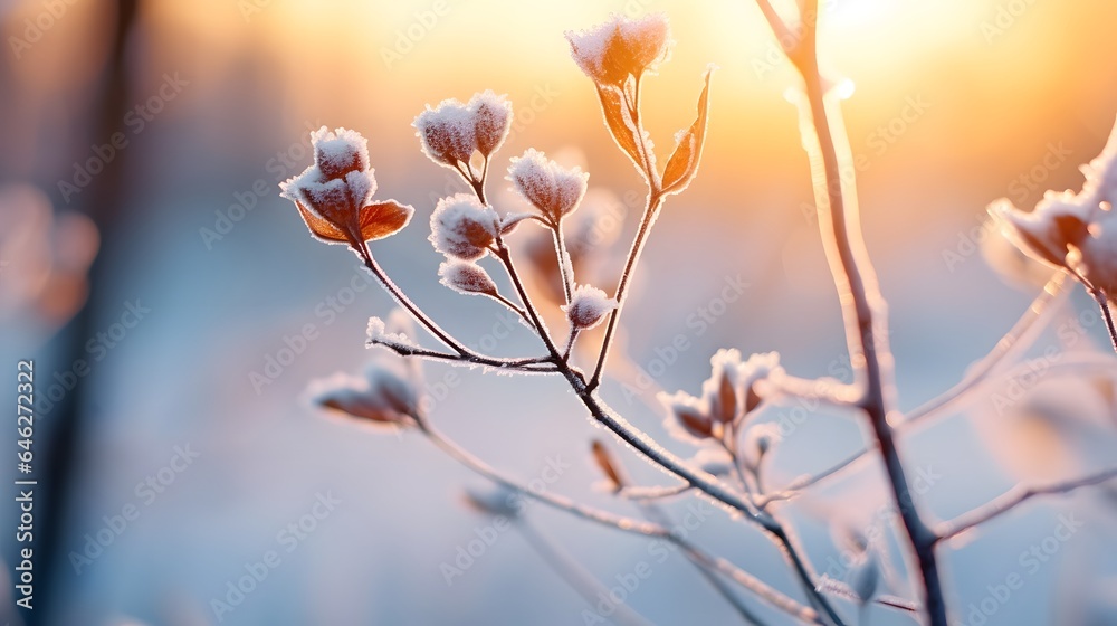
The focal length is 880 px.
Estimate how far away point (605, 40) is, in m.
0.122
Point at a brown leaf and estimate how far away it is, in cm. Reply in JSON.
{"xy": [688, 148], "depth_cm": 11.7}
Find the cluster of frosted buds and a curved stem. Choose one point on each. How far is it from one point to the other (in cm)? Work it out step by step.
Cluster of frosted buds: at (622, 89), depth ≈ 12.3 cm
Curved stem: at (623, 283), depth ≈ 11.8 cm
Difference across the image ≈ 2.7 cm
Depth difference = 12.3 - 11.8 = 0.5 cm
Straight-line distance = sqrt(difference across the image^2 + depth difference^2) = sqrt(2.7^2 + 0.5^2) = 2.7 cm
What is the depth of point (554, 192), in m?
0.124
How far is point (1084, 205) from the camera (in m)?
0.130
